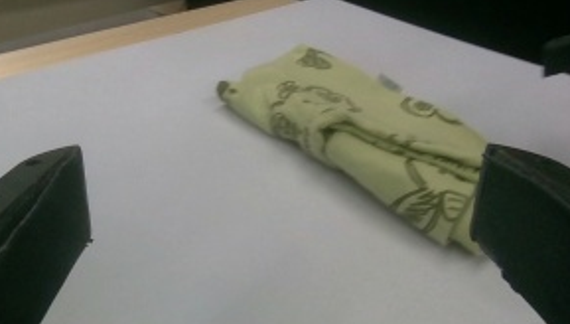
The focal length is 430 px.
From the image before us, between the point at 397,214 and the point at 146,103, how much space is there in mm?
216

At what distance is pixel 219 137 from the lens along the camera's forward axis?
329 mm

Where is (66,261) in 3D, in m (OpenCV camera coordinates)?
(-0.043, 0.020, 0.081)

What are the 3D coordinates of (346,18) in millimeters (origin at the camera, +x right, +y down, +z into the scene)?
(81, -193, 578)

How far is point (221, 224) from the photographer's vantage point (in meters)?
0.260

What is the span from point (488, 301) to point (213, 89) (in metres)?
0.261

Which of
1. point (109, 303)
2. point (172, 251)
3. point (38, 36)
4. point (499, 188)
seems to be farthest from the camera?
point (38, 36)

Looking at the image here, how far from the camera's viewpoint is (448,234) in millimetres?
257

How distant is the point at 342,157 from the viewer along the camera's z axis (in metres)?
0.287

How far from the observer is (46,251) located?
0.074m

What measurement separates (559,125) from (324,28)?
0.880 ft

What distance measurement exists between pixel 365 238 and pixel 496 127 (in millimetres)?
202

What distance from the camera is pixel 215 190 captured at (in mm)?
281

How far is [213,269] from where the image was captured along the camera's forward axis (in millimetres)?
234

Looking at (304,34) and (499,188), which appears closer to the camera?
(499,188)

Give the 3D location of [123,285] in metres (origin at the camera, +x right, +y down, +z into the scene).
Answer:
(-0.084, 0.064, 0.216)

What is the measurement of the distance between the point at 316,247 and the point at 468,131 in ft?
0.522

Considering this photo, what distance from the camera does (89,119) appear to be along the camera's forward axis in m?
0.323

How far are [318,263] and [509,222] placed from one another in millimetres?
168

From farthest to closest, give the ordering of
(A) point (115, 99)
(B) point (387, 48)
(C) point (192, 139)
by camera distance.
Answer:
(B) point (387, 48)
(A) point (115, 99)
(C) point (192, 139)

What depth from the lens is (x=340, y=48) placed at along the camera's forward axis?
0.496m

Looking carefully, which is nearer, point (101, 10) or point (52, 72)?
point (52, 72)

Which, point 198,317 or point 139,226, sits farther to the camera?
point 139,226
